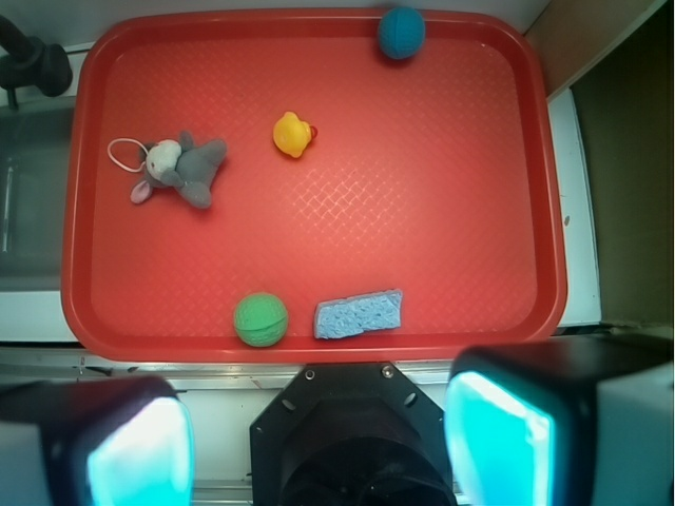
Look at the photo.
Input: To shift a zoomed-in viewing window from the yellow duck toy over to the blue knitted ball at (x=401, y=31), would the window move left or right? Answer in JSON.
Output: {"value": "right"}
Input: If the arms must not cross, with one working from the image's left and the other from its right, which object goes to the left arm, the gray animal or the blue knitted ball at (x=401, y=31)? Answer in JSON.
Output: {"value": "the gray animal"}
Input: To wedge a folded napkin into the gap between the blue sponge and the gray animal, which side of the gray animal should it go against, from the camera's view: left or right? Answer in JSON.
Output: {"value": "right"}
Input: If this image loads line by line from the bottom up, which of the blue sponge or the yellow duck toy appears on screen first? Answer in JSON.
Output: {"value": "the blue sponge"}
